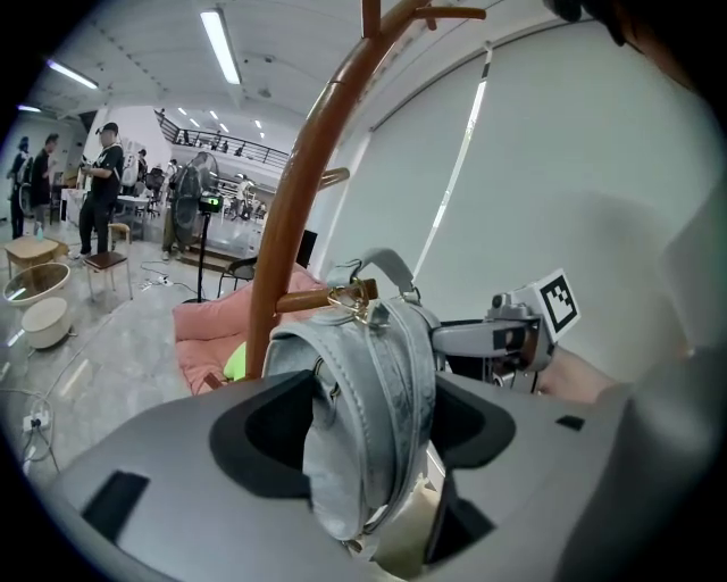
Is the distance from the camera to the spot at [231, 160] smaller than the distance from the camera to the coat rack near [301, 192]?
no

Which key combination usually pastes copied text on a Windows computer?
Ctrl+V

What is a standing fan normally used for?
It is used to move air around and keep people cool.

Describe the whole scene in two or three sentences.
A gripper is around a light grey-blue bag beside a brown wooden stand with pegs. Behind it is a large bright room with a shiny floor, stools, a fan and several people standing around. A pale wall or screen fills much of the right side, and a railed upper level can be seen in the background.

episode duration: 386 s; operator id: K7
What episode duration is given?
386 s

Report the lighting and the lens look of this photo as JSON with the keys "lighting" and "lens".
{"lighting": "bright indoor ceiling lights", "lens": "wide fisheye with dark corners"}

